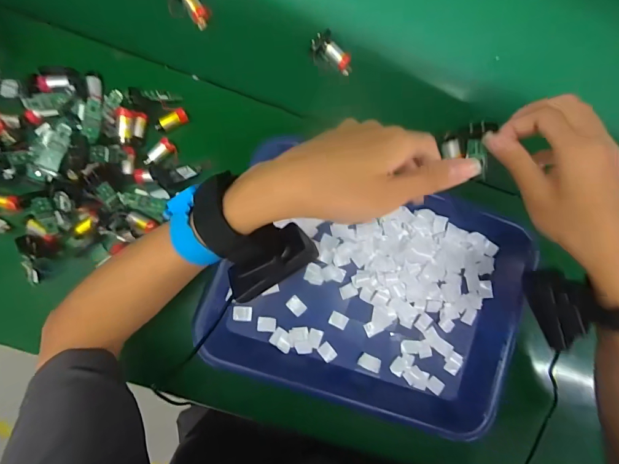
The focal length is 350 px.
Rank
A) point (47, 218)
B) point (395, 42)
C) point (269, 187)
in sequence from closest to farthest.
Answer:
point (269, 187), point (47, 218), point (395, 42)

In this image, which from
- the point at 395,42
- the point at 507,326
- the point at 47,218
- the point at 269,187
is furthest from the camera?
the point at 395,42

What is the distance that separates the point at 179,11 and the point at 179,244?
316 mm

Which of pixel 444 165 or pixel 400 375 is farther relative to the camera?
pixel 400 375

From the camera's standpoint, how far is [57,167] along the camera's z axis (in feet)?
1.121

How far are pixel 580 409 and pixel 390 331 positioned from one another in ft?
0.751

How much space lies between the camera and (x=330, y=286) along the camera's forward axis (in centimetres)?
40.5

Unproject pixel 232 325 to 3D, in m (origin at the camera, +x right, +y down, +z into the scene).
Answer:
(-0.085, 0.103, 0.390)

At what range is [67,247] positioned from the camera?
1.248 ft

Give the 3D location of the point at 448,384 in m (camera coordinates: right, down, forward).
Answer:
(0.161, 0.177, 0.411)

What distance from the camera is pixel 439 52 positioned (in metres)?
0.614

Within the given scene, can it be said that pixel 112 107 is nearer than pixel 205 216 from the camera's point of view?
No

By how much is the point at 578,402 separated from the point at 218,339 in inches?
16.08

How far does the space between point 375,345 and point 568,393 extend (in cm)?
22.8

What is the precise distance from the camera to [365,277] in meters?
0.407

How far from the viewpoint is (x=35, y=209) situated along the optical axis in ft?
1.162

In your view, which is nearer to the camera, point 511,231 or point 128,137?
point 128,137

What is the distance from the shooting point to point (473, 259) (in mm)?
426

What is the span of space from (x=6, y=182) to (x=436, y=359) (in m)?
0.505

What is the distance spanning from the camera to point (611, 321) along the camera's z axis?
0.931 ft

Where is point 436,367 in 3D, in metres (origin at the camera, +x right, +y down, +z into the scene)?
(0.148, 0.158, 0.413)

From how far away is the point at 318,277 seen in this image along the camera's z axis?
40.3cm

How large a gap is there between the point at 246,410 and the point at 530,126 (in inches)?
16.14
